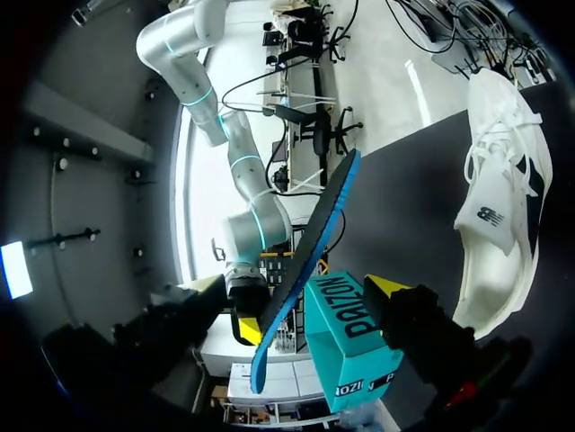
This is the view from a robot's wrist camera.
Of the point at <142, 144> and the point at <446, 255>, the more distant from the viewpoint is the point at <142, 144>.
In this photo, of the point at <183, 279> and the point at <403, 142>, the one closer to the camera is the point at <403, 142>.
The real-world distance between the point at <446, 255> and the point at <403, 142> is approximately 0.241 m.
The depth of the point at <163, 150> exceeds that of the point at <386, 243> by 2.214 m.
